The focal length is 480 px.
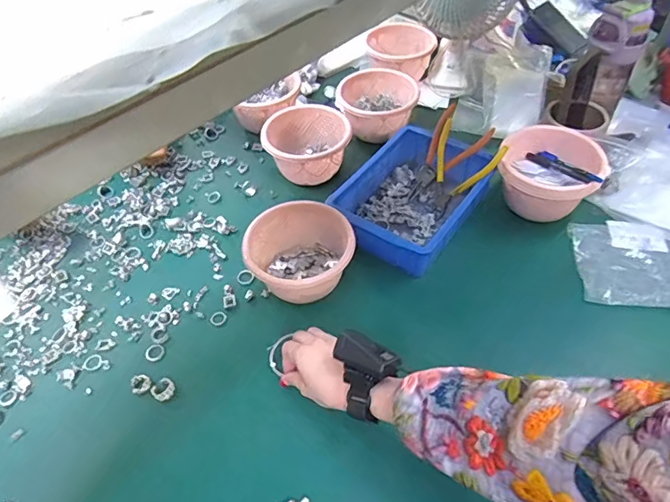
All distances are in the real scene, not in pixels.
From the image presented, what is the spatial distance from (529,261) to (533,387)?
0.401m

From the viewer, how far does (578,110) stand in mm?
873

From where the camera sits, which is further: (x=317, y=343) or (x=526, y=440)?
(x=317, y=343)

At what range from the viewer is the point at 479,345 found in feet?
2.291

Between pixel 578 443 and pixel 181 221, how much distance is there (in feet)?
2.192

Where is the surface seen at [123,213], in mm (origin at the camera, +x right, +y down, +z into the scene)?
(-366, -64, 825)

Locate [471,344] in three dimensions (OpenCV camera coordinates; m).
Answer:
(0.199, 0.135, 0.694)

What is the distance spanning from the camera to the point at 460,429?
1.324 ft

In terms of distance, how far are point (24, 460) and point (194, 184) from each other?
1.633ft

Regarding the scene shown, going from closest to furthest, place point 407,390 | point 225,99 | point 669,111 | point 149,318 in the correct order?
point 225,99 < point 407,390 < point 149,318 < point 669,111

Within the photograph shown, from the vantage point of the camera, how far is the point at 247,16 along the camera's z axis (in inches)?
7.02

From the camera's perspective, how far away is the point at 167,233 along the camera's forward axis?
0.791m

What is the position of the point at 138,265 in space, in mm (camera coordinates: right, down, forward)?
(-308, 23, 748)

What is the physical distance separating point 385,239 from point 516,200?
0.229 meters

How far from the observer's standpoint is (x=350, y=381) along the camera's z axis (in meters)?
0.501

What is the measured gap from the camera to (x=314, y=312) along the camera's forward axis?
678 mm

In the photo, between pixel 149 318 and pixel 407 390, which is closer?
pixel 407 390

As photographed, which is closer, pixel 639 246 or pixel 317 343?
pixel 317 343

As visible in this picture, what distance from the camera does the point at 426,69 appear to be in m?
1.109

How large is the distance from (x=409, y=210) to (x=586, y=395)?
1.591ft

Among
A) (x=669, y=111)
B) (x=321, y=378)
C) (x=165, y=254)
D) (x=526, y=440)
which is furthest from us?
(x=669, y=111)

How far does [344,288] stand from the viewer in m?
0.695

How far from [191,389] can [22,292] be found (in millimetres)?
329
